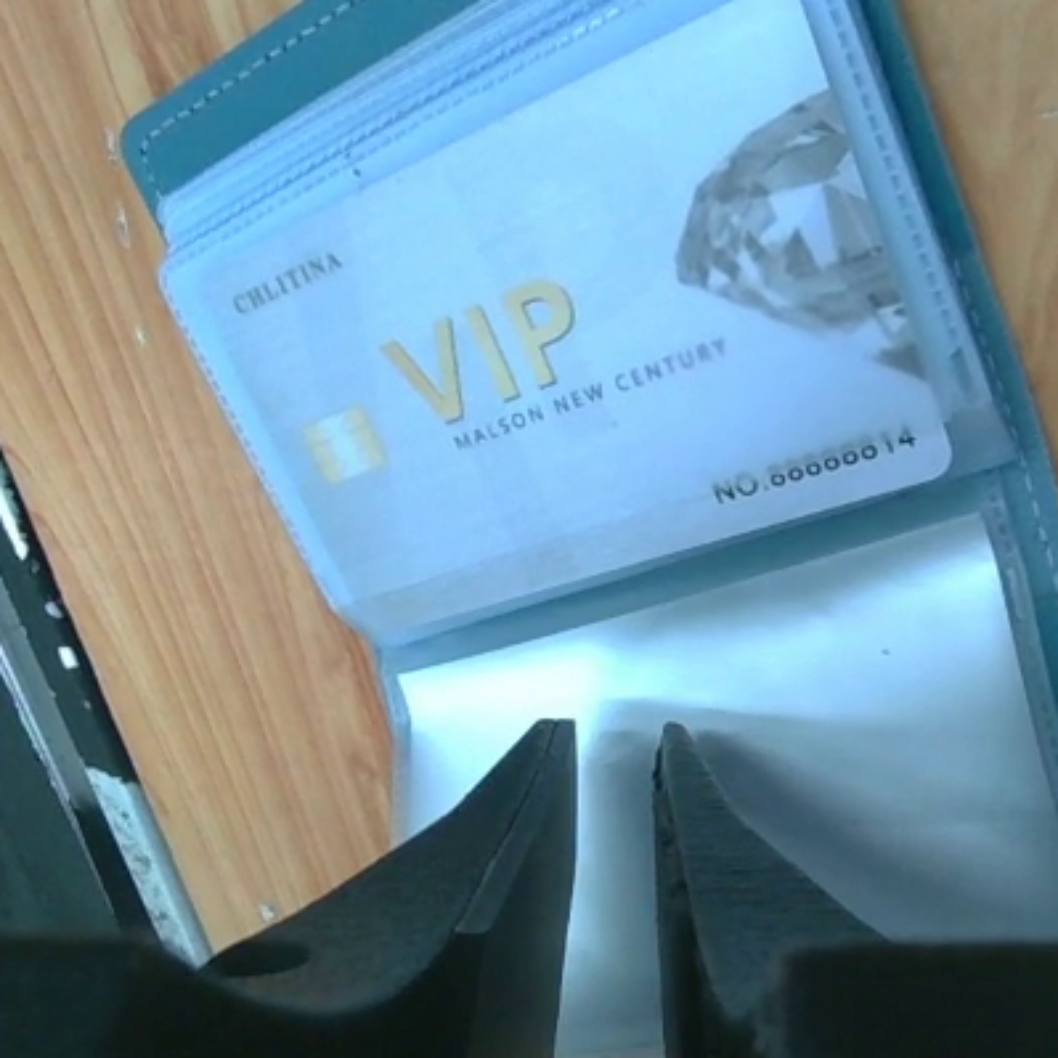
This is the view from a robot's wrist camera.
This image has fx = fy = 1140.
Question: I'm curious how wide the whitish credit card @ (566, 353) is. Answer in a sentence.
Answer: Measured across, the whitish credit card @ (566, 353) comes to 5.4 centimeters.

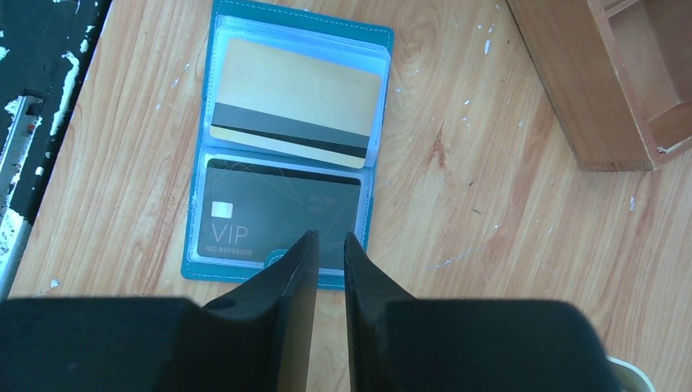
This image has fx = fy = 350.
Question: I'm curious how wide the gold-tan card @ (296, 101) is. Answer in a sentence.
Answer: Measured across, the gold-tan card @ (296, 101) comes to 5.4 centimeters.

